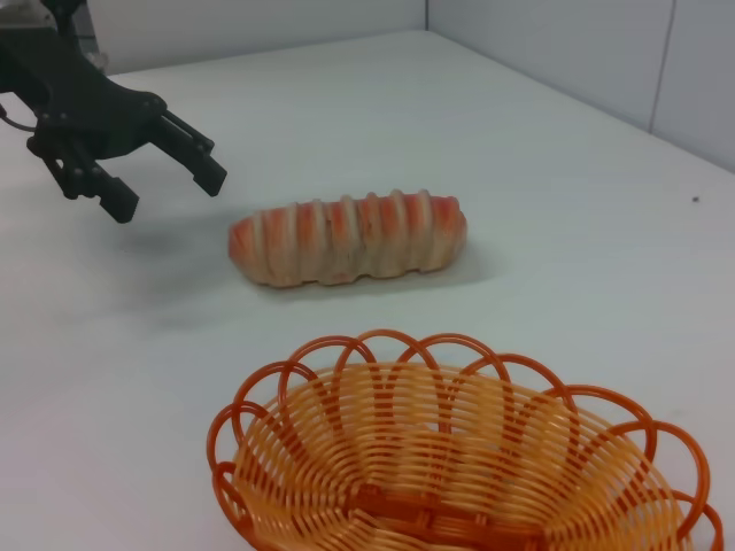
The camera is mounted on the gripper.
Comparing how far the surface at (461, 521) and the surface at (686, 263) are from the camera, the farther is the surface at (686, 263).
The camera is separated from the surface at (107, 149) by 40 cm.
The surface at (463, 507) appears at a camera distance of 27 cm.
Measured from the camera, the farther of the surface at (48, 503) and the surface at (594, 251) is the surface at (594, 251).
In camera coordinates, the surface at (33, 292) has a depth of 43 cm.
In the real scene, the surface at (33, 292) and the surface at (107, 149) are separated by 11 cm, point to point.
